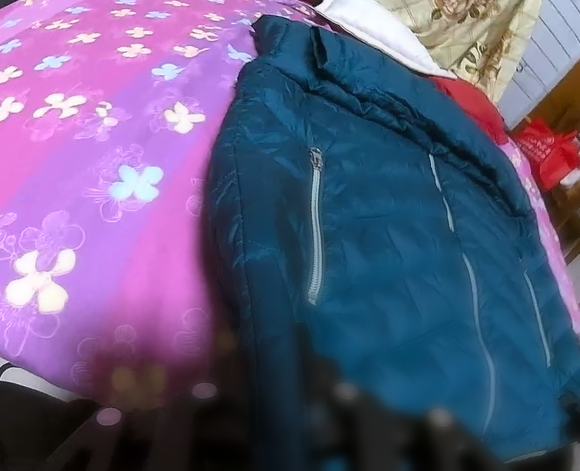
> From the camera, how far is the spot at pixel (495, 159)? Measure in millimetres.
398 mm
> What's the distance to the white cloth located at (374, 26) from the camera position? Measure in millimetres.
678 mm
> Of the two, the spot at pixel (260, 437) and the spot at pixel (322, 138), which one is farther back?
the spot at pixel (322, 138)
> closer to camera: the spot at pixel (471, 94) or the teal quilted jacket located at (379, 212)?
the teal quilted jacket located at (379, 212)
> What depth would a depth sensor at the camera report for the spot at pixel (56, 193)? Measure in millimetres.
170 mm
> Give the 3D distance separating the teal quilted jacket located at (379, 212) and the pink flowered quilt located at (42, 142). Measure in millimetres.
288 mm
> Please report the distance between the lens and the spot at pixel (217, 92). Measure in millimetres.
300 mm
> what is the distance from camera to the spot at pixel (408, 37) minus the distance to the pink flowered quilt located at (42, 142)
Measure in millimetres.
543 mm
